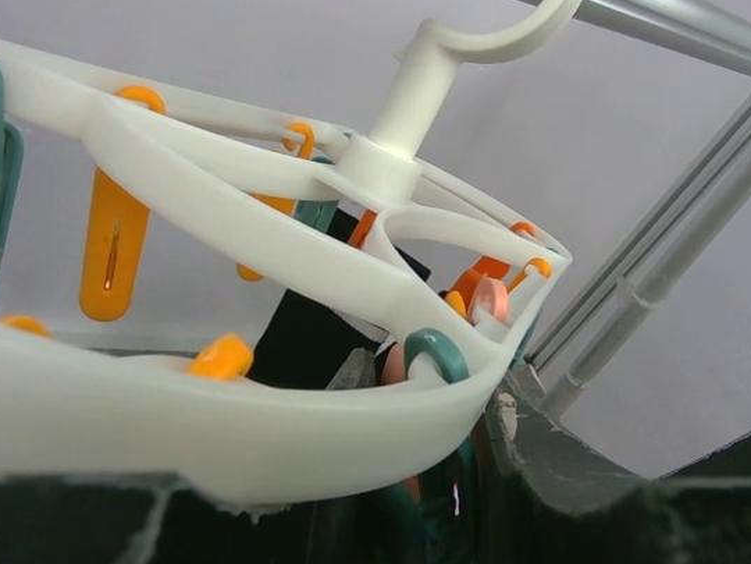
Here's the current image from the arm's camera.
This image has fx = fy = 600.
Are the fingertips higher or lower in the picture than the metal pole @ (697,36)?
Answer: The fingertips are lower in the picture.
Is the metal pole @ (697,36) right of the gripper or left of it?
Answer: Right, as far as I can tell.
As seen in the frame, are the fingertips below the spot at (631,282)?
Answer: Yes.
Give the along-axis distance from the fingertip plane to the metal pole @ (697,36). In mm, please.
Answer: Estimated 133 millimetres.
